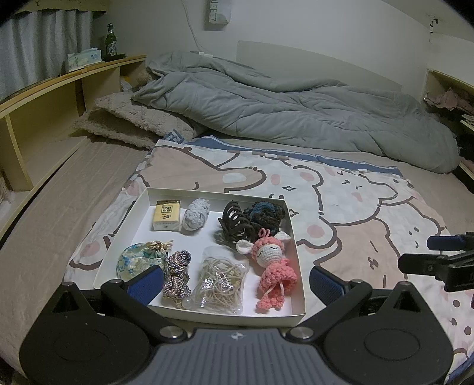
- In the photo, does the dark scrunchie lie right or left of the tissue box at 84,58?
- right
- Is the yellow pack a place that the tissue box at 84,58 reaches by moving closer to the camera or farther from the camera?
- closer
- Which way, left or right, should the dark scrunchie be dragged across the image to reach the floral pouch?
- left
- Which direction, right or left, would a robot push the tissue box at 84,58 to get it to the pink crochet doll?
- right
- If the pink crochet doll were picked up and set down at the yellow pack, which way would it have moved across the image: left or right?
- left
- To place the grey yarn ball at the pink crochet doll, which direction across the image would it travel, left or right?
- right
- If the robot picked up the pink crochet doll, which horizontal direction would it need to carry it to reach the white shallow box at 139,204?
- left
